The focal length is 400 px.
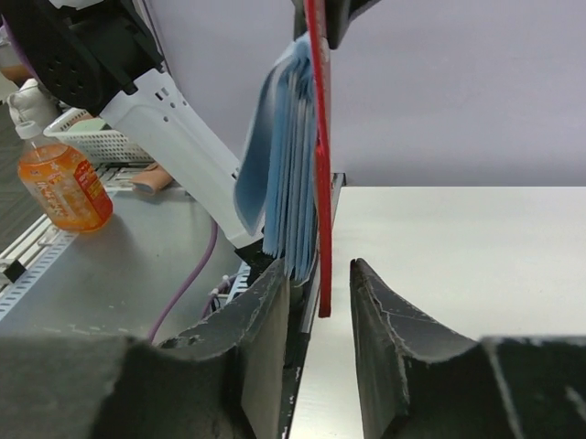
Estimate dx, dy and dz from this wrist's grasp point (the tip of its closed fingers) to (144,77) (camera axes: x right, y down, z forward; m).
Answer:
(-0.145, -0.148, 0.223)

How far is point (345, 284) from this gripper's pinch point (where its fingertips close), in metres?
0.420

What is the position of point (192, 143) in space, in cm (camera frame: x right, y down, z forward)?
(-9.5, -7.3, 38.8)

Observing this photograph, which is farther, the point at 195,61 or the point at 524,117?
the point at 195,61

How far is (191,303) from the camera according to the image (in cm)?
58.0

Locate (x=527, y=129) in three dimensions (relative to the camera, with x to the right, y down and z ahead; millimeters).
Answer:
(390, -150, 627)

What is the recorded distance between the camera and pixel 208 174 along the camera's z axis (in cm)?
40.3

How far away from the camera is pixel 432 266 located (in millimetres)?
553

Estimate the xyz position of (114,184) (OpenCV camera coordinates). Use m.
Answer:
(-0.379, -0.075, 0.875)

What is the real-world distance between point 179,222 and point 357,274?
25.53 inches

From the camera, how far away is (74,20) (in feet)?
1.143

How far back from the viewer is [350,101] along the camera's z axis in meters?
0.673

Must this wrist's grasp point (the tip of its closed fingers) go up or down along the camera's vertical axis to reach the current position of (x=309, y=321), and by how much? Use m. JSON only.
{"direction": "down", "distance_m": 0.117}

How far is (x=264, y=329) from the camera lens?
8.5cm

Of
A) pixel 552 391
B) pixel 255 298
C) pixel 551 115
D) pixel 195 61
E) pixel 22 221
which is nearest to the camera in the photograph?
pixel 552 391

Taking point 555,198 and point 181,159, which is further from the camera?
point 555,198

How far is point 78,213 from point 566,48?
2.699ft

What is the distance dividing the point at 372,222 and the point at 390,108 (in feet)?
0.650

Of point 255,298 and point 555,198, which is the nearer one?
point 255,298

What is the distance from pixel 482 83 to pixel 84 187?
0.678 meters

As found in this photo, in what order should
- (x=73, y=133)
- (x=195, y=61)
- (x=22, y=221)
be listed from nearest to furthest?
(x=195, y=61)
(x=73, y=133)
(x=22, y=221)

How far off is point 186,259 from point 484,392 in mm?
650

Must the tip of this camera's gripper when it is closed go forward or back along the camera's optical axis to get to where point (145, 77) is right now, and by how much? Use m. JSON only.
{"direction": "forward", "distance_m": 0.224}

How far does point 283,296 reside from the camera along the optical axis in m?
0.114

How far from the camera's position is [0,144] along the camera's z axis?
126.88 inches

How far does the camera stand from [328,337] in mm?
498

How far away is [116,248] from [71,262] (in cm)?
7.4
